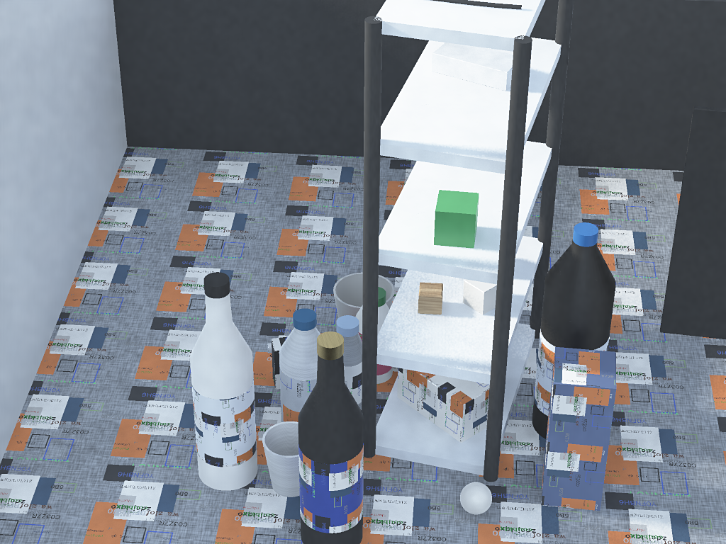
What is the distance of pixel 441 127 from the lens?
1.726m

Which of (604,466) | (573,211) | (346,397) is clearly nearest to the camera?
(346,397)

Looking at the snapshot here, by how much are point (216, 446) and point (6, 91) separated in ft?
1.703

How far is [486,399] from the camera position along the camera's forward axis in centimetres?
195.1

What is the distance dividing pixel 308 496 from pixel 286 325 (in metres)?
0.462

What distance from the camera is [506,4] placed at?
1.632 metres

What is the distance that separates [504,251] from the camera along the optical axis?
1.719 meters

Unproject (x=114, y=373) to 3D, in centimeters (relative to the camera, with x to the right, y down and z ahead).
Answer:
(-34.6, 14.2, 209.7)

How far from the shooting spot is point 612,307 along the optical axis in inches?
74.17

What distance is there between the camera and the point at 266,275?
229.4 centimetres

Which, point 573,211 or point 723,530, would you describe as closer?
point 723,530

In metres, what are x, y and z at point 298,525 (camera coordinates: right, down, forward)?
(-0.079, 0.312, 1.856)

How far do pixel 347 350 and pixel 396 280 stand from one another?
33.8cm

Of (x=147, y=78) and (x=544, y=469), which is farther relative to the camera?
(x=147, y=78)

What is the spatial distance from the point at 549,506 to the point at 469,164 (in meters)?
0.477

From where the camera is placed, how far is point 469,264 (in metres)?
1.765

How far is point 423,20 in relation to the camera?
5.280ft

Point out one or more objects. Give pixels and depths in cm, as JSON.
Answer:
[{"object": "ball", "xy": [476, 498], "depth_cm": 184.9}, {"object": "bottle", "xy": [331, 453], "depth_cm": 171.7}]
